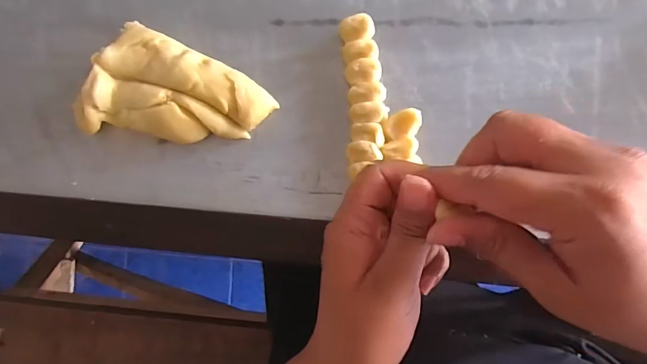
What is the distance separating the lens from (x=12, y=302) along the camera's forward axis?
610 mm

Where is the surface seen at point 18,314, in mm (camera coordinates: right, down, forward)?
(-482, 208, 613)

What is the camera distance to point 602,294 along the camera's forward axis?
0.588 feet

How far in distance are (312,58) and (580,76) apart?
190mm

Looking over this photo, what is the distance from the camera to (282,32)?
0.321 meters

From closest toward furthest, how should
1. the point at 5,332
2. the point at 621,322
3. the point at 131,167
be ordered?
the point at 621,322 < the point at 131,167 < the point at 5,332

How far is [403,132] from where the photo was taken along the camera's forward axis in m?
0.300

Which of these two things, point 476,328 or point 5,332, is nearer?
point 476,328

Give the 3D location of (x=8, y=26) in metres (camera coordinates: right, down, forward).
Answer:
(-0.278, -0.138, 0.343)

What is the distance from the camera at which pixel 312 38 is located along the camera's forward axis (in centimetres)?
32.0

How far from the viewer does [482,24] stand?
1.016ft

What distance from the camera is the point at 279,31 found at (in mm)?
321

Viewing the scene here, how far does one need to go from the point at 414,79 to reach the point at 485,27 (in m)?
0.061

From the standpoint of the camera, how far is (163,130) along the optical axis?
12.31 inches

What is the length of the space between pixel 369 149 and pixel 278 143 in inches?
2.82

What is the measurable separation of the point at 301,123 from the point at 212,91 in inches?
2.83

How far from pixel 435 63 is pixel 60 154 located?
319mm

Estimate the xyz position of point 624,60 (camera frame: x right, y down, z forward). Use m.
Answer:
(0.208, -0.085, 0.304)

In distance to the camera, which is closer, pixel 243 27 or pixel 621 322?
pixel 621 322

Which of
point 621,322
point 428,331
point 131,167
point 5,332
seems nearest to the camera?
point 621,322

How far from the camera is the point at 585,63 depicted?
0.304 m

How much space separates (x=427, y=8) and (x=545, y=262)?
20.3 centimetres

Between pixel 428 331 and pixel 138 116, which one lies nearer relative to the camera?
pixel 138 116
